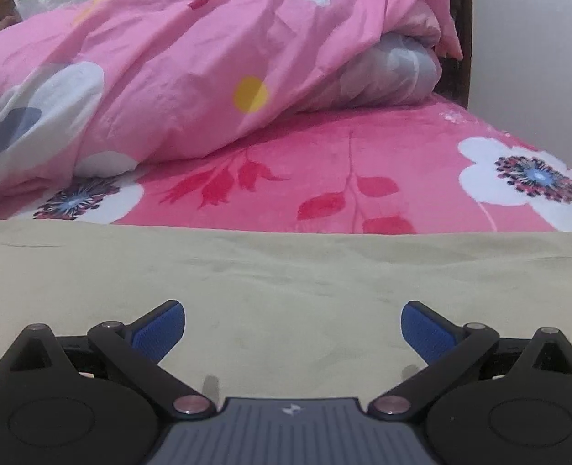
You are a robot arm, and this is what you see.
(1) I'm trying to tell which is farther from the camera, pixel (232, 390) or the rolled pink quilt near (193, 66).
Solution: rolled pink quilt near (193, 66)
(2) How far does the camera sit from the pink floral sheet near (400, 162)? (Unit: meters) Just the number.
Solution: 0.410
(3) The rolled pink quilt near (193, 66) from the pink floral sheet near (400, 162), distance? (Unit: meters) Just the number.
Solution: 0.302
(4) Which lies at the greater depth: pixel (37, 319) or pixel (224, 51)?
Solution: pixel (224, 51)
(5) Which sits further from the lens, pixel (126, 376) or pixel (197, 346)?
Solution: pixel (197, 346)
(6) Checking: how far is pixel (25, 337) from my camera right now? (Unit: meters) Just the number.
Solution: 0.075
